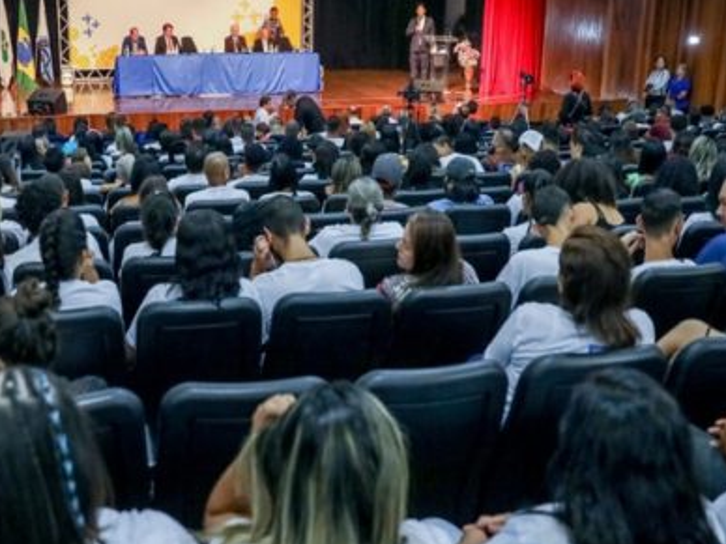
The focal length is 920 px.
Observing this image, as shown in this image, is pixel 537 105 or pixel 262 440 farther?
pixel 537 105

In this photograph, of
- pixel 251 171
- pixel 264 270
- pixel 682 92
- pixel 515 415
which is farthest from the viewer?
pixel 682 92

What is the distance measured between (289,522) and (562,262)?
1.56 meters

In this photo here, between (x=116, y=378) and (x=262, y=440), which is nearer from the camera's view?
(x=262, y=440)

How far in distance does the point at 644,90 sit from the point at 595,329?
12940mm

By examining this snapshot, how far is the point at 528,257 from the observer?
371 centimetres

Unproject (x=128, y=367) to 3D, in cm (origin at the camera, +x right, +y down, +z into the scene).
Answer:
(-83, 34, 320)

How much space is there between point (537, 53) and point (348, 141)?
950 centimetres

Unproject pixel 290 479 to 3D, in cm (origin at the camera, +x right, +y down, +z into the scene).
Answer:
(-12, 34, 152)

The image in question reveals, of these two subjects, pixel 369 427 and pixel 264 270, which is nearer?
pixel 369 427

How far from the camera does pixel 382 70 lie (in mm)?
18505

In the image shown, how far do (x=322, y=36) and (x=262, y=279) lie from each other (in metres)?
15.3

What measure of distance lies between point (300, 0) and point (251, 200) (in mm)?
11167

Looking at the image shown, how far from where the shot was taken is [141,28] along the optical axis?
15.0m

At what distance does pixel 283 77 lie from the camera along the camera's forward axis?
13.8 meters

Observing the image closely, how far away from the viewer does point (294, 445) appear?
4.99 feet

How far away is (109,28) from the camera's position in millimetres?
14824

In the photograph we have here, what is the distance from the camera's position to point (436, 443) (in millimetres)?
2623

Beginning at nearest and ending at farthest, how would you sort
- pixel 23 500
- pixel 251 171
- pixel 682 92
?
pixel 23 500 → pixel 251 171 → pixel 682 92

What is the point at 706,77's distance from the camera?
47.5 ft

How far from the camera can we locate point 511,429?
2747 millimetres

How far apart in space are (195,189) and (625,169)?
336 centimetres

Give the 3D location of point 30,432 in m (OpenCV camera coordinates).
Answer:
(-0.51, 0.25, 1.38)
